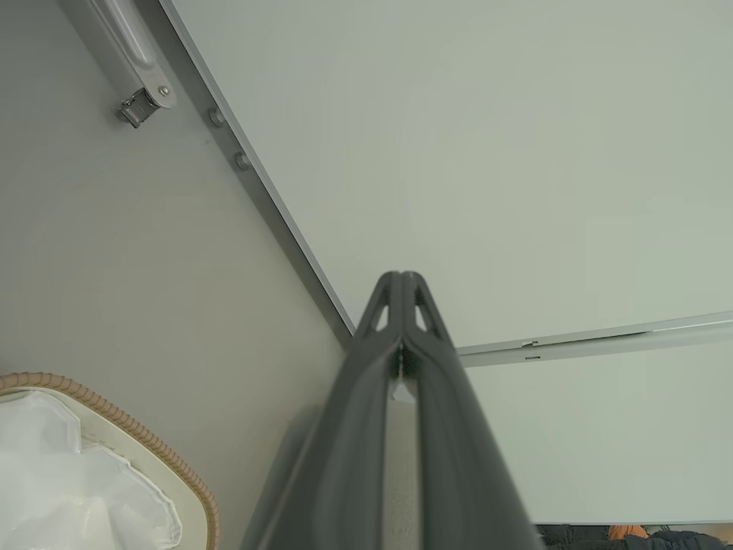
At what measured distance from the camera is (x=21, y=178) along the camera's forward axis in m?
0.432

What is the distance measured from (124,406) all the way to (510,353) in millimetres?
766

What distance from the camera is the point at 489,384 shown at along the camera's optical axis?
95.6 centimetres

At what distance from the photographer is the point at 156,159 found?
23.59 inches

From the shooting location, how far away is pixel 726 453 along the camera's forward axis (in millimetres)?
951

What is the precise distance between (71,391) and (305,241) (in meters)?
0.517

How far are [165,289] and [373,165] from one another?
1.282 ft

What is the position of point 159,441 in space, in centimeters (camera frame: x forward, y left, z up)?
(37.1, 19.9, -16.0)

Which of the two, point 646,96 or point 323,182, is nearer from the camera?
point 646,96

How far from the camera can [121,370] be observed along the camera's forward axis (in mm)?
499

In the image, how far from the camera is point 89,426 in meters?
0.348

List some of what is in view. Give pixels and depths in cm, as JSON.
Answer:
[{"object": "basket", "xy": [153, 451], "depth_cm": 37.2}]

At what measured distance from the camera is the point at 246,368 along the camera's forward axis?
0.694 m

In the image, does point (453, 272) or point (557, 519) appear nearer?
point (453, 272)

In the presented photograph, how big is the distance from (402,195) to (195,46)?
0.418 meters

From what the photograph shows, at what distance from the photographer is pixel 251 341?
71.6 cm

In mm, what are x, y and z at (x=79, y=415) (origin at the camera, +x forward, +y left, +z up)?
(336, 252, -123)

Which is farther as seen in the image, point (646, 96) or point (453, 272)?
point (453, 272)
